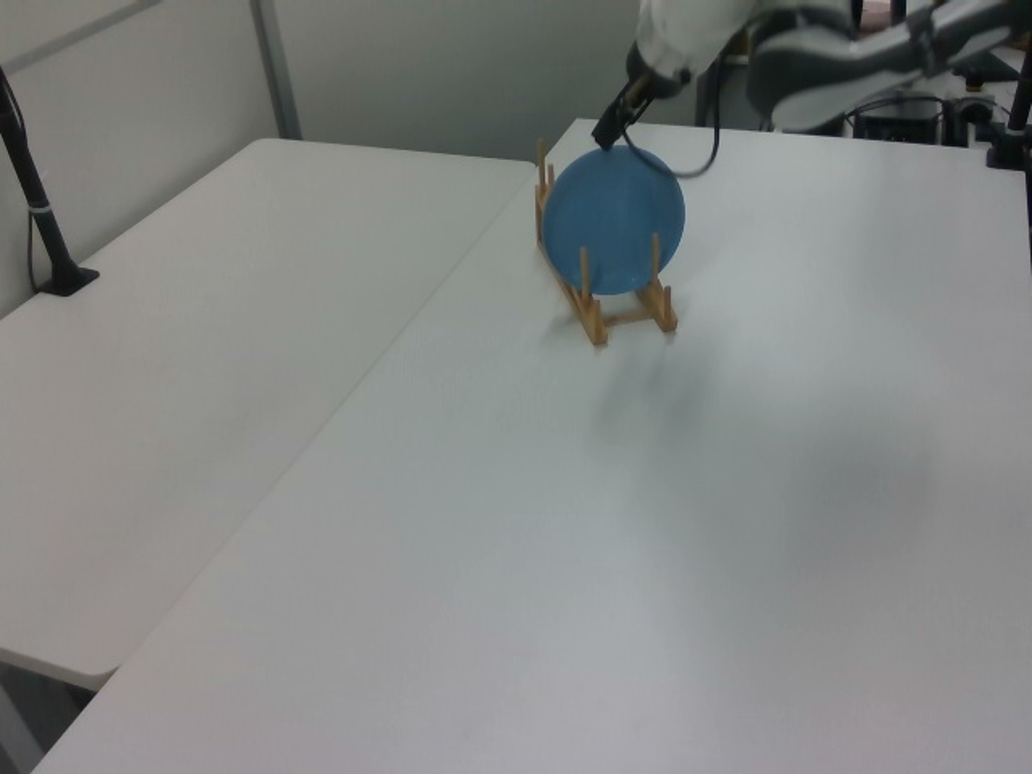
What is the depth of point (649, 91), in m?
1.062
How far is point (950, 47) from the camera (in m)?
0.854
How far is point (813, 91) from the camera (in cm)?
89.3
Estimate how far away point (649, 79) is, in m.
1.047
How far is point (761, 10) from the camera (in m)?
0.925
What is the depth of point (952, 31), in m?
0.840
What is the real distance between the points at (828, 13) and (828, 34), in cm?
2.2
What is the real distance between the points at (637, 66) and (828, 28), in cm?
21.8
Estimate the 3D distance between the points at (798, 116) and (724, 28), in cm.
11.0
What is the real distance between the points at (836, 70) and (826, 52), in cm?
1.9
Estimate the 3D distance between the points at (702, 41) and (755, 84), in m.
0.077
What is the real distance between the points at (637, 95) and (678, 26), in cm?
13.4
